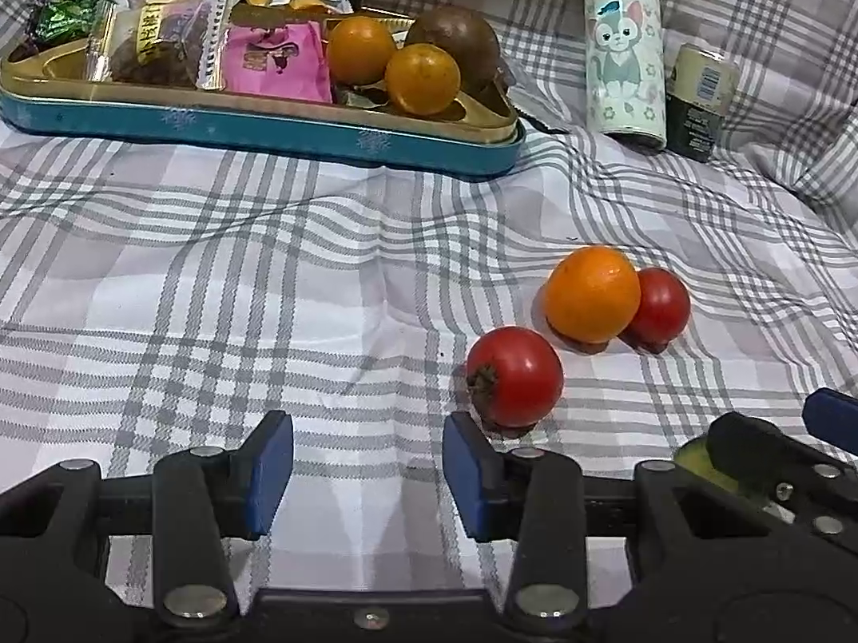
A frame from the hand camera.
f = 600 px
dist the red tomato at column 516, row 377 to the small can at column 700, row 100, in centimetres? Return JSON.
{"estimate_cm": 37.2}
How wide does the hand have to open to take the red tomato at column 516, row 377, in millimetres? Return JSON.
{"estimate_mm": 32}
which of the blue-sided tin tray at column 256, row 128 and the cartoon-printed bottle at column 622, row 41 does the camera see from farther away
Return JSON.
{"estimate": "cartoon-printed bottle"}
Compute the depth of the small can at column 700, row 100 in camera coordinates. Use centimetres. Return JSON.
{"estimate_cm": 42.1}
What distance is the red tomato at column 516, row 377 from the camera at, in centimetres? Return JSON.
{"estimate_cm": 18.6}
